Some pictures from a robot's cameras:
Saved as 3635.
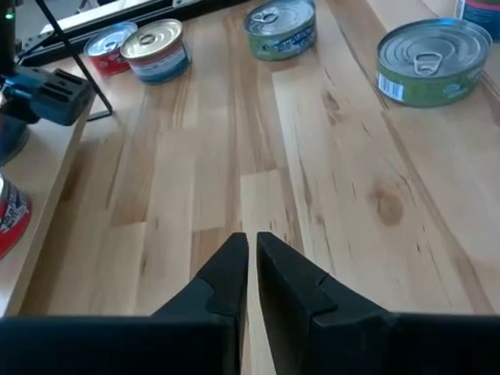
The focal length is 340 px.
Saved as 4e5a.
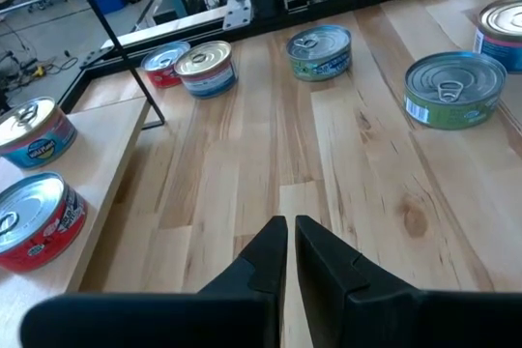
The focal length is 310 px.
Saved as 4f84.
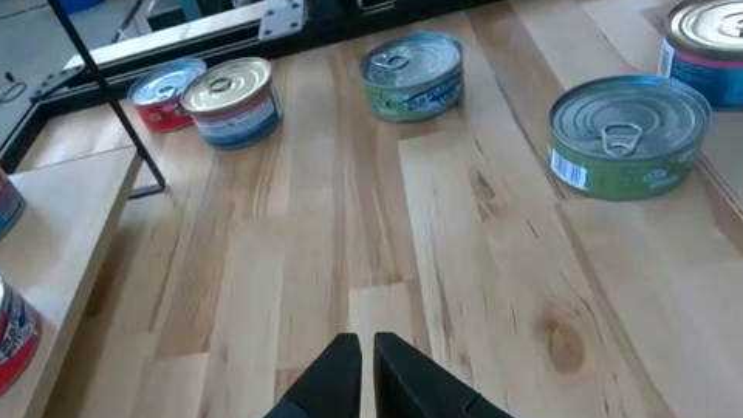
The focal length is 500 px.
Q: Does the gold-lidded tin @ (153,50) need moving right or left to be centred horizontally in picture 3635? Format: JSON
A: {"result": "right"}
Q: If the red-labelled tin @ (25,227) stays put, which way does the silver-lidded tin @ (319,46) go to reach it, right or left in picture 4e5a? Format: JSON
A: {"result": "left"}
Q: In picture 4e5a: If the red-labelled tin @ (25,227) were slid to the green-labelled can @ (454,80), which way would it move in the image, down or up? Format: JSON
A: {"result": "up"}
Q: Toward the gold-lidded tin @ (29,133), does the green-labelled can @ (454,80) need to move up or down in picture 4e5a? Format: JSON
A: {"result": "down"}
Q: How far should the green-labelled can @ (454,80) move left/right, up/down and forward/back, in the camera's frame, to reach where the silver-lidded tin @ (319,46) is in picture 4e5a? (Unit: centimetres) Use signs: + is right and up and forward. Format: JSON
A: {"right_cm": -11.1, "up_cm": 7.6, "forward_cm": 10.6}
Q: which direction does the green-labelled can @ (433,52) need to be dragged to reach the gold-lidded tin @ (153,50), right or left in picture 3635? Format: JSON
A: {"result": "left"}
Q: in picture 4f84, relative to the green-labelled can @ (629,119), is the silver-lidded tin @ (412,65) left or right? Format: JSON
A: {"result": "left"}
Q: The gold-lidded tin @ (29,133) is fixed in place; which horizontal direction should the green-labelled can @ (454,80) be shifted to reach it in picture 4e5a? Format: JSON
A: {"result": "left"}
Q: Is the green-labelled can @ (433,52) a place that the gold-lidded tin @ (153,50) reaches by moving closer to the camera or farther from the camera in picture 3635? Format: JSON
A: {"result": "closer"}
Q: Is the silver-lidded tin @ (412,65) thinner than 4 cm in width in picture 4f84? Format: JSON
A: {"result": false}
